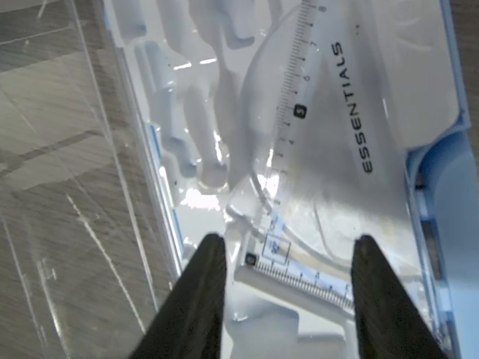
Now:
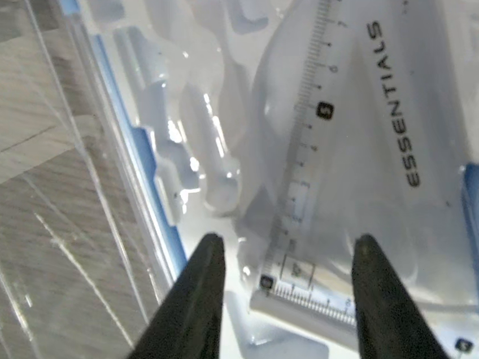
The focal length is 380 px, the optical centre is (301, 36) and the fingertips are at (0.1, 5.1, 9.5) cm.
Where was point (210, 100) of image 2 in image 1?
[208, 99]
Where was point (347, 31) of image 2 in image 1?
[317, 49]
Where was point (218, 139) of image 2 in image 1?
[212, 132]
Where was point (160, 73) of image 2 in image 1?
[169, 80]
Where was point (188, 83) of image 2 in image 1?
[192, 85]
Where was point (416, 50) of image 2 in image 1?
[366, 63]
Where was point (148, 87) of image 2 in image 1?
[159, 91]
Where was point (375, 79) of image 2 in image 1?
[338, 86]
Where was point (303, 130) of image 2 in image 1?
[283, 127]
